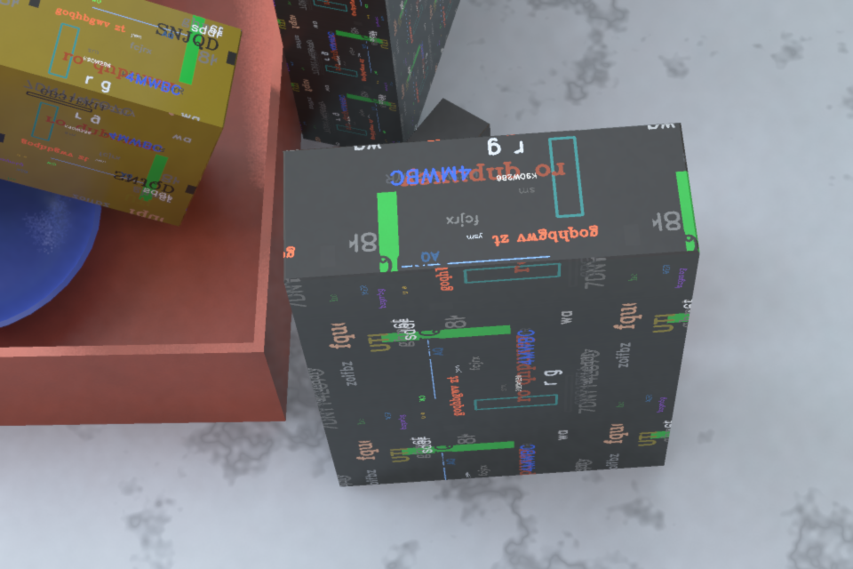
(1) What's the range from the camera to the box at pixel (492, 300) in centimeters?
Solution: 64 centimeters
(2) Camera-to-point (250, 451) range in centimeters?
Solution: 81 centimeters
(3) Estimate the true distance between point (250, 451) and the box at pixel (492, 300). Report lengths in centimeters.
Solution: 21 centimeters
(4) Does point (323, 189) lie beyond 88 centimeters of the camera? Write 1 for yes and 0 for no.
Solution: 0
(5) Estimate the true distance between point (248, 375) and point (86, 20). Report lengths in centimeters.
Solution: 18 centimeters
(6) Measure how far point (323, 189) and point (646, 252) are from each other. Report lengths in centimeters.
Solution: 12 centimeters
(7) What's the camera depth reading for point (86, 20) in centimeters?
Solution: 78 centimeters
